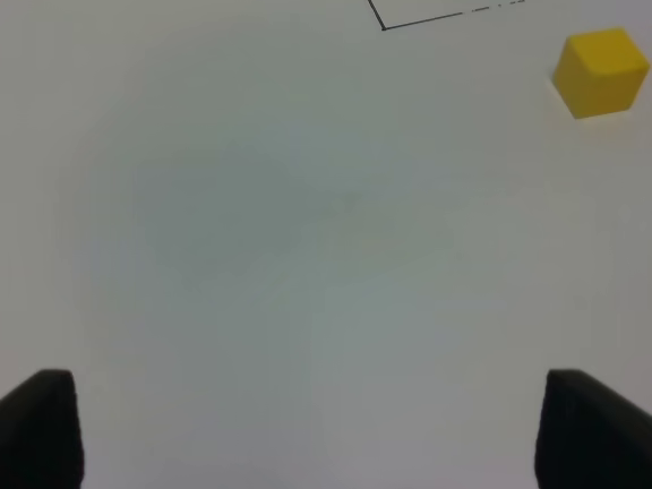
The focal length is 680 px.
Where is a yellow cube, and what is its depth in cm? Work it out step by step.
Pixel: (601, 73)
Endpoints: (593, 32), (608, 113)
Size in the image = sqrt((608 - 593)**2 + (113 - 32)**2) = 82 px
Actual size ~ 5.5 cm
Distance from the camera = focal length * actual size / size in the image = 680 * 5.5 / 82 = 45.6 cm
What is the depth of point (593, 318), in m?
0.364
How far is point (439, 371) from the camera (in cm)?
34.4
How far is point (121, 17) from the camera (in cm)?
54.1
